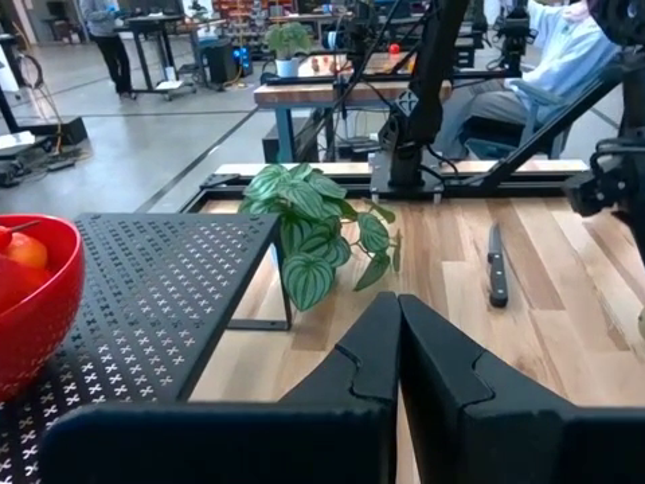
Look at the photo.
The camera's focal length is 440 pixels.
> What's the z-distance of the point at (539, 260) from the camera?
Approximately 22.0 in.
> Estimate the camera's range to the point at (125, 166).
Approximately 157.8 in.
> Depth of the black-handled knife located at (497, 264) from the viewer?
Approximately 21.5 in.
